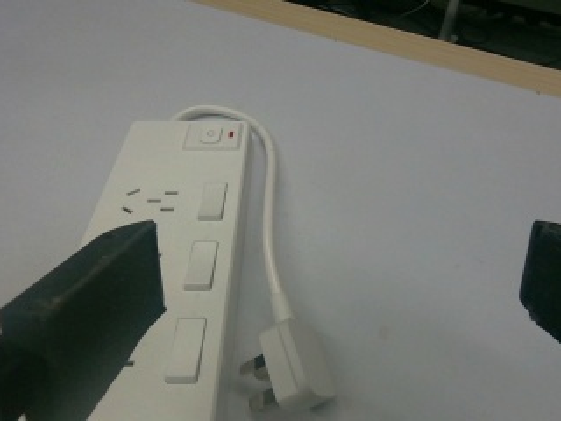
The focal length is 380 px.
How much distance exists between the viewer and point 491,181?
0.265 meters

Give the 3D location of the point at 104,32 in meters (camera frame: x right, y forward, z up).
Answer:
(-0.189, 0.421, 0.192)

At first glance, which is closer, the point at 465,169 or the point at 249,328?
the point at 249,328

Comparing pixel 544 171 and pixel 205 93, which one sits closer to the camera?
pixel 544 171

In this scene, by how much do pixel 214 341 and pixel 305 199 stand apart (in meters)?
0.118

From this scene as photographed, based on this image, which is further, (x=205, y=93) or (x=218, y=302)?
(x=205, y=93)

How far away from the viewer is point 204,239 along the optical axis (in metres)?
0.215

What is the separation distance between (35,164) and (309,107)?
216 mm

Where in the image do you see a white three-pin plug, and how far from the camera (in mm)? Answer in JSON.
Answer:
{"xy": [293, 363], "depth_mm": 160}

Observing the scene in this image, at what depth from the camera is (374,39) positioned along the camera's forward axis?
0.411 m

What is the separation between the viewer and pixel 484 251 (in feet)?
0.752

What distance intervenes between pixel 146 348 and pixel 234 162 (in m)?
0.124

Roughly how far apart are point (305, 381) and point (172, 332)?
68mm

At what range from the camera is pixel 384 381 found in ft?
0.611

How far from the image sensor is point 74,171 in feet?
0.949

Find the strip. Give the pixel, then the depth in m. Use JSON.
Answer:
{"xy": [197, 228], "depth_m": 0.220}

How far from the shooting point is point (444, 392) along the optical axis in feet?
0.595

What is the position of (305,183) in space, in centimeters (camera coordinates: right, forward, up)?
(1.9, 27.1, 1.9)

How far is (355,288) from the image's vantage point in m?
0.219
